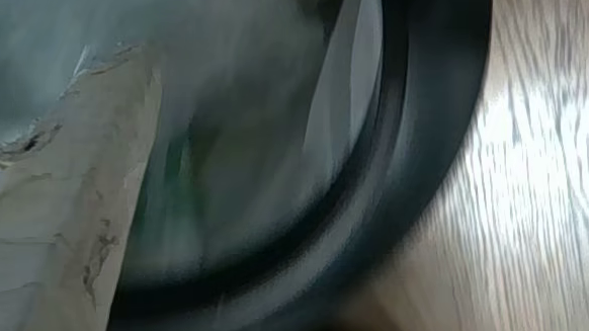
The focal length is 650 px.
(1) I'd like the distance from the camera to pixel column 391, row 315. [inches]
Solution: 25 inches
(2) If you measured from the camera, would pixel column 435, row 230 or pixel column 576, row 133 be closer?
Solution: Pixel column 576, row 133
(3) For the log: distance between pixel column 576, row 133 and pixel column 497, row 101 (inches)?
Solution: 3 inches
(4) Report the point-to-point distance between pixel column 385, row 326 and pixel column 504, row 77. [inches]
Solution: 11 inches
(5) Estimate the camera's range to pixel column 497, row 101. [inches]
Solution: 19 inches
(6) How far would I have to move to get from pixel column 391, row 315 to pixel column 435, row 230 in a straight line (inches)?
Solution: 4 inches
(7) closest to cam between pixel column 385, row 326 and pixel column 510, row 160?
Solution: Pixel column 510, row 160
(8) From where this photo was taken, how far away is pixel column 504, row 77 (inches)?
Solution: 18 inches
